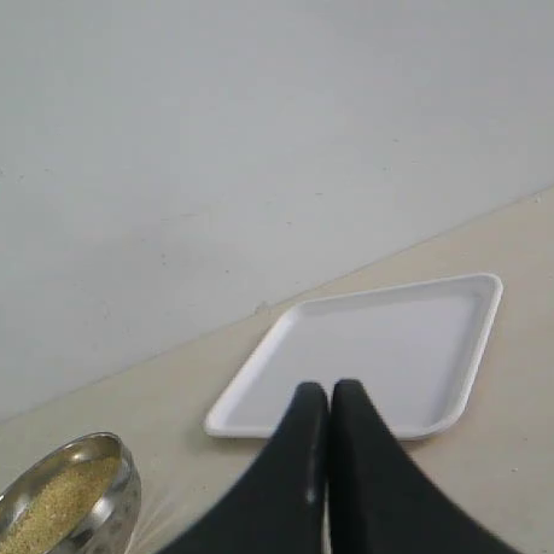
Q: Side offset from my fingertips to the tray located at (371, 350)? I need it in centimeters. Round it.
A: Relative to the jaws, the side-to-side position of the tray located at (371, 350) is 4 centimeters right.
Q: Tell me how much farther the gripper must advance to line up with the tray located at (371, 350). I need it in centimeters. Round it.
A: The approach-axis offset between the TCP and the tray located at (371, 350) is 38 centimeters.
